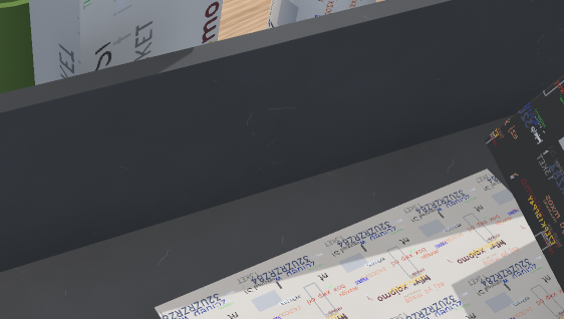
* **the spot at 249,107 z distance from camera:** 454 millimeters.
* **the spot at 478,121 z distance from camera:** 571 millimeters.
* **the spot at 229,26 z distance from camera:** 600 millimeters.
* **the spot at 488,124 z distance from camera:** 576 millimeters.
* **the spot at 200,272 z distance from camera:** 483 millimeters.
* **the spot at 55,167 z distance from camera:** 422 millimeters.
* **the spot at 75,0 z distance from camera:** 391 millimeters.
